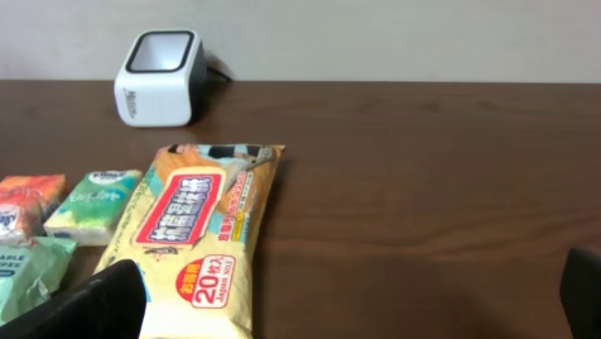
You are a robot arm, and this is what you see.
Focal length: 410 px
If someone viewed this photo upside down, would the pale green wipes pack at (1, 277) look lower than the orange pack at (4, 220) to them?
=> no
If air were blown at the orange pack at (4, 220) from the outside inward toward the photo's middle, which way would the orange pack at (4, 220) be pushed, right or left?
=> right
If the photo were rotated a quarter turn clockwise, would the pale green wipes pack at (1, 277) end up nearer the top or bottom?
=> top
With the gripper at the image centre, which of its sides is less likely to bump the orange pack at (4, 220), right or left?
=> right
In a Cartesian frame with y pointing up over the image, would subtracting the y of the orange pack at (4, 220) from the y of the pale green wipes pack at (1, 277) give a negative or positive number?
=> negative
